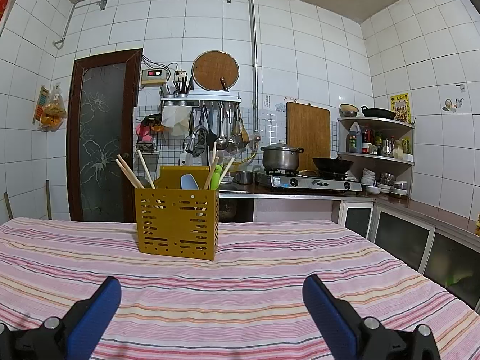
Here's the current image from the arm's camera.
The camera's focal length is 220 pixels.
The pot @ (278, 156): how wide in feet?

The pot @ (278, 156) has a width of 0.5 ft.

